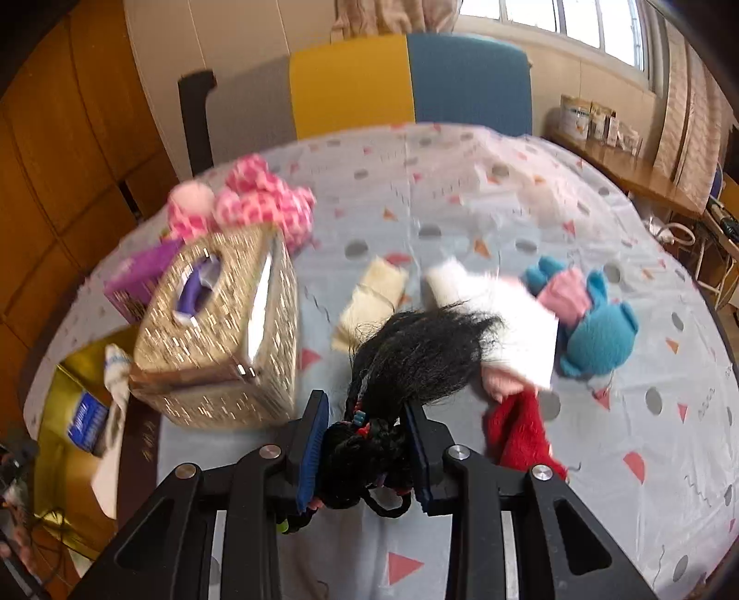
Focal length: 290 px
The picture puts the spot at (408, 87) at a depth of 60.7 centimetres.
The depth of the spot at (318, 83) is 63.3 centimetres.
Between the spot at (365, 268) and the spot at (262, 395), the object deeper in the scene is the spot at (365, 268).
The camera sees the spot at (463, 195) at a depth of 38.3 centimetres.
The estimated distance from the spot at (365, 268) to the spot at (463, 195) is 20.6 centimetres.
